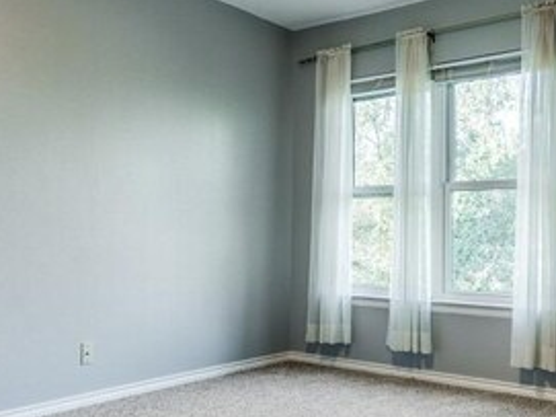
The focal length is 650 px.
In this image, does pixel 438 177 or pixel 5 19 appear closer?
pixel 5 19

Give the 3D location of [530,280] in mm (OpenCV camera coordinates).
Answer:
(1419, 405, 3515)

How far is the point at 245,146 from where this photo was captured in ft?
15.1

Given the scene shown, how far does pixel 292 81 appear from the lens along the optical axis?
4922 millimetres

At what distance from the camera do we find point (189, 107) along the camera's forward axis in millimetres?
4208

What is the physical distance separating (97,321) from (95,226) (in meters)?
0.52

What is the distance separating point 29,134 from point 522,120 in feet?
8.64

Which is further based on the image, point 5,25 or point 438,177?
point 438,177

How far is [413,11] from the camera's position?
4.28 metres

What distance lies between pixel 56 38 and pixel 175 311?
168cm

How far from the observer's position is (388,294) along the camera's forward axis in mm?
4317

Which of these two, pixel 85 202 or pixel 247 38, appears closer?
pixel 85 202

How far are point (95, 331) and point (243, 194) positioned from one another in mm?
1417

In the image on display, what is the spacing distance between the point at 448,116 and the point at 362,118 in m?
0.67

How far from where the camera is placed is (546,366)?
341cm

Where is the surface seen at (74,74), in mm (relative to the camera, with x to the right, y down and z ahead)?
(-1058, -696, 3608)

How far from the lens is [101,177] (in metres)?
3.72

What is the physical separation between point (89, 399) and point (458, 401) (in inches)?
79.5

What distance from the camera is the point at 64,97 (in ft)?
11.7

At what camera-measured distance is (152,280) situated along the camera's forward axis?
3.95 metres

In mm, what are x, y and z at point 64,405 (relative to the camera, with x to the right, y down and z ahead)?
(-1101, 1035, 3462)
